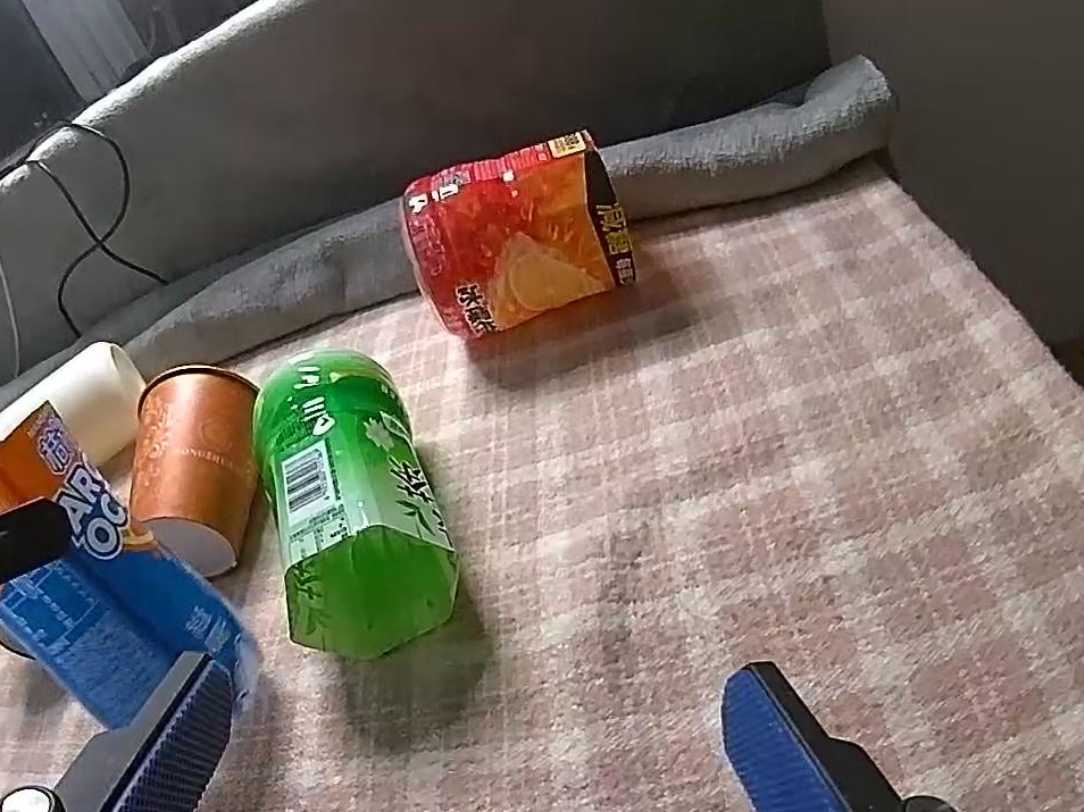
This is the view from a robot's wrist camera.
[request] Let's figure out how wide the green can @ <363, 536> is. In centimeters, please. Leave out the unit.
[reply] 5.2
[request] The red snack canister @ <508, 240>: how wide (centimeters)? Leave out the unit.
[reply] 9.2
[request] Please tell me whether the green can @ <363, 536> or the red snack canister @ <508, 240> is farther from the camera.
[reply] red snack canister
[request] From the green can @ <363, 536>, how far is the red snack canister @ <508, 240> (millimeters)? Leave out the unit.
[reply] 153
